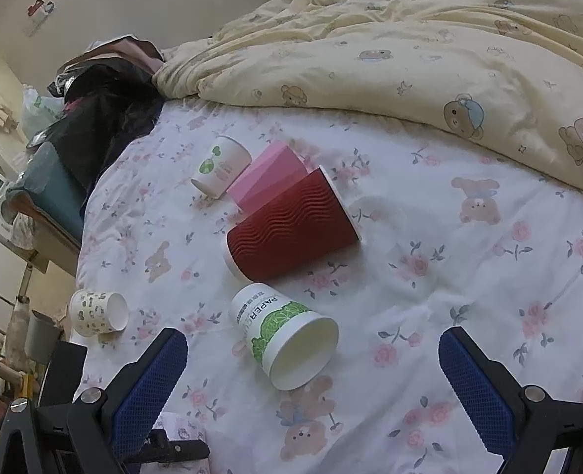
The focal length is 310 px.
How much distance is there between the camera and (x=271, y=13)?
37.35 inches

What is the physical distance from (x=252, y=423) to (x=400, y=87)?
1.334 ft

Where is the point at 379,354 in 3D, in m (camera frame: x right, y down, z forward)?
(0.073, 0.099, 0.235)

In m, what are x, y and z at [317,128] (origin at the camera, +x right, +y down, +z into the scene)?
(0.037, -0.163, 0.438)

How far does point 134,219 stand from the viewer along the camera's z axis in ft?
1.69

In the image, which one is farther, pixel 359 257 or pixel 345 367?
pixel 359 257

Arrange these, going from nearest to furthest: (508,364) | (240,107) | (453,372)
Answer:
(453,372)
(508,364)
(240,107)

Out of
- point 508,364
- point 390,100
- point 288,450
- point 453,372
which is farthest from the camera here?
point 390,100

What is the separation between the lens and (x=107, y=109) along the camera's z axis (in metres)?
0.86

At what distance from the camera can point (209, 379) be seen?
282 millimetres

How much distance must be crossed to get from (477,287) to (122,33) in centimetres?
172.4

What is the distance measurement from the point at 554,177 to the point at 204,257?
0.43 metres

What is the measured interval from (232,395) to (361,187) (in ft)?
0.86

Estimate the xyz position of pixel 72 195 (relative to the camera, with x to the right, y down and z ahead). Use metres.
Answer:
(-0.529, -0.102, 0.591)

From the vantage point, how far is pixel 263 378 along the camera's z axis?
0.857 feet

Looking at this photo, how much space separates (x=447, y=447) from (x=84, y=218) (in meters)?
0.76

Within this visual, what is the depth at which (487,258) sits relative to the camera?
0.23 metres

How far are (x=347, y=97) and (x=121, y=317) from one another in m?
0.45

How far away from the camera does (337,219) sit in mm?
270

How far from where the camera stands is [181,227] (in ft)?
1.46

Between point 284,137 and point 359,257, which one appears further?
point 284,137

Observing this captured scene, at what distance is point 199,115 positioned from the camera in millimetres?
681

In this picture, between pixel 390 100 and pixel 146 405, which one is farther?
pixel 390 100
